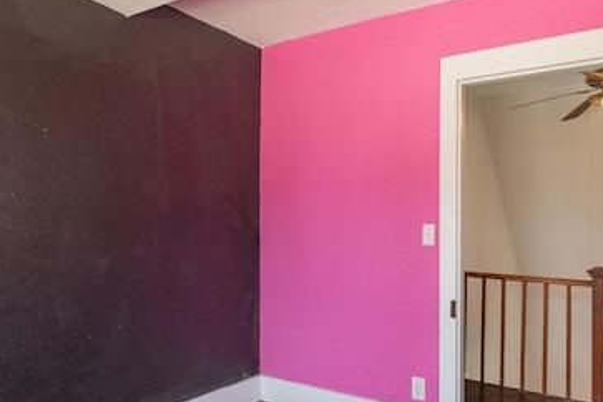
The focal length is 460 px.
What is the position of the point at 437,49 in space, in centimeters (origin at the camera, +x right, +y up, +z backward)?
(75, 82, -243)

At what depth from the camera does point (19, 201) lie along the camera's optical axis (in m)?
2.19

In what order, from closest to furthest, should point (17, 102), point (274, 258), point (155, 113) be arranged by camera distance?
1. point (17, 102)
2. point (155, 113)
3. point (274, 258)

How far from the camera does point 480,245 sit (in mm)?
4176

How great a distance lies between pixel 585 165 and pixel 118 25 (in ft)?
13.0

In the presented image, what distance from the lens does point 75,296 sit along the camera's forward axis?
7.65 feet

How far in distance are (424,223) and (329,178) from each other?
705 millimetres

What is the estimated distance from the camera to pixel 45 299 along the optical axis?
2241 millimetres

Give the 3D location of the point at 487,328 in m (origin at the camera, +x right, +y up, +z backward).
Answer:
(1.85, -1.26, -4.20)

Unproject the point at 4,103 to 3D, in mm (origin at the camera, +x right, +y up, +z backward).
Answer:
(-1225, 400, -2183)

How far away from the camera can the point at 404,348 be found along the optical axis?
8.23 ft

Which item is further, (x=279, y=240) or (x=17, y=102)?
(x=279, y=240)

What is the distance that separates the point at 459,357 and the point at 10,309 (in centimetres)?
211

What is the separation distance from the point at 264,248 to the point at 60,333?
50.7 inches

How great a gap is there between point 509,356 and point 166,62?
13.0ft

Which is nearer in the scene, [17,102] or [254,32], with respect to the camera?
[17,102]

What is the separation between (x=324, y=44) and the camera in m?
2.93

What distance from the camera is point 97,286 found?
94.6 inches

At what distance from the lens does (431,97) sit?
2.45m

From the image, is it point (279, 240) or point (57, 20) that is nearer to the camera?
point (57, 20)

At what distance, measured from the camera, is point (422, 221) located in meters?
2.46

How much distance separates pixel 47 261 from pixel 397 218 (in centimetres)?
173

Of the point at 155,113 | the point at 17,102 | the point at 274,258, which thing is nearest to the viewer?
the point at 17,102
